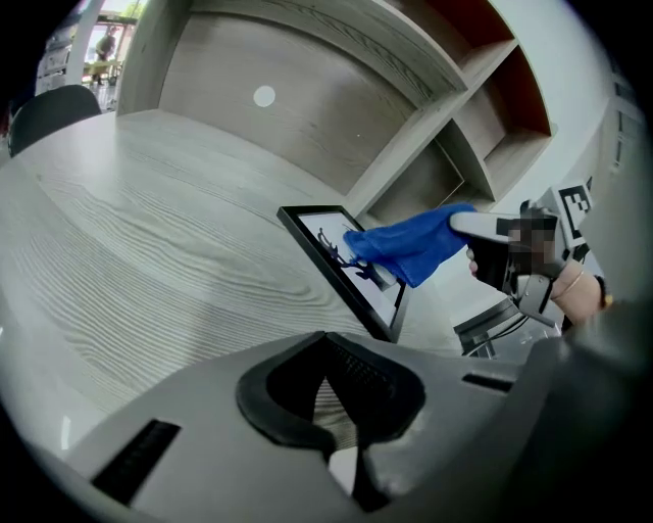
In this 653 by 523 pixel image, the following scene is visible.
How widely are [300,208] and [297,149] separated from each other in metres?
0.228

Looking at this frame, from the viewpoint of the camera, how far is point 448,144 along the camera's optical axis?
281 mm

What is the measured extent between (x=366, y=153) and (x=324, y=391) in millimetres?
435

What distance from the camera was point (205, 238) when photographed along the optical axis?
11.0cm

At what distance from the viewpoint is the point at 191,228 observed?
0.106 metres

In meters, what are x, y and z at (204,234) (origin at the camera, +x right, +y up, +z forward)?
(-0.105, 0.022, 0.111)

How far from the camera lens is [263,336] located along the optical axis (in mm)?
96

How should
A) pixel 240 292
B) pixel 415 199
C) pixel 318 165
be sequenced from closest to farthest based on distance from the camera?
pixel 240 292
pixel 318 165
pixel 415 199

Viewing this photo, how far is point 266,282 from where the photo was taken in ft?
0.402

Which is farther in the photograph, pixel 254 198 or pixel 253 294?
pixel 254 198

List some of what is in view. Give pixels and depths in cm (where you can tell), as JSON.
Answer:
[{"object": "cloth", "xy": [406, 240], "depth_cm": 17.5}, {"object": "small white disc", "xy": [264, 97]}]

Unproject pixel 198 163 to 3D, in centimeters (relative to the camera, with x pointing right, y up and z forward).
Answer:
(-17.7, 13.2, 15.5)

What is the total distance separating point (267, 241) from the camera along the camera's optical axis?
149 millimetres

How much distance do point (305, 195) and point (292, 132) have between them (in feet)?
0.608

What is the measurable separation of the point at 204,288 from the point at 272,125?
0.381 m

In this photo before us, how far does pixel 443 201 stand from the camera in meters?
0.398

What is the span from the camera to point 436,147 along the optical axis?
0.294m

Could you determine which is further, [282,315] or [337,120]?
[337,120]
